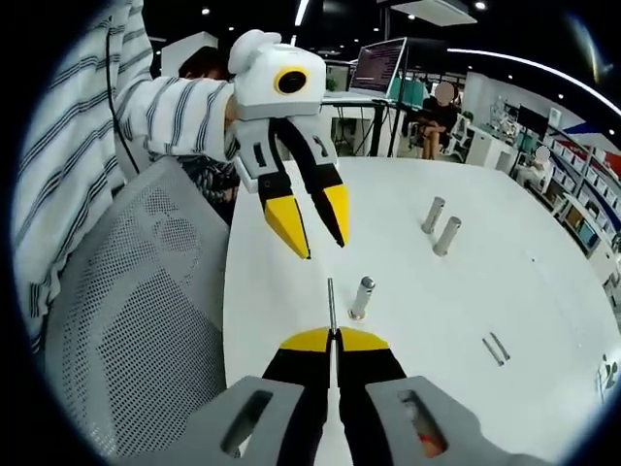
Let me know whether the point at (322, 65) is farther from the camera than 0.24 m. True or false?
false
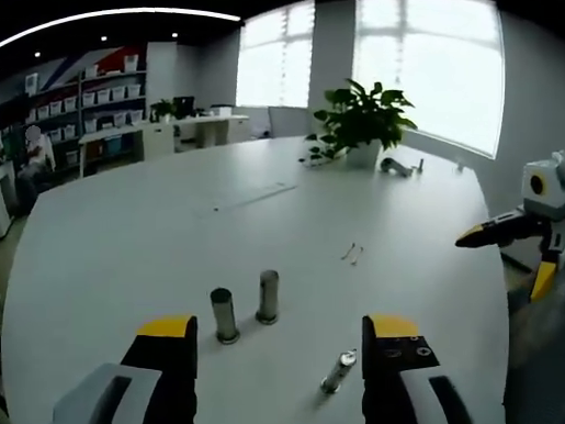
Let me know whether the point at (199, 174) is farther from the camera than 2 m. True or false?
false
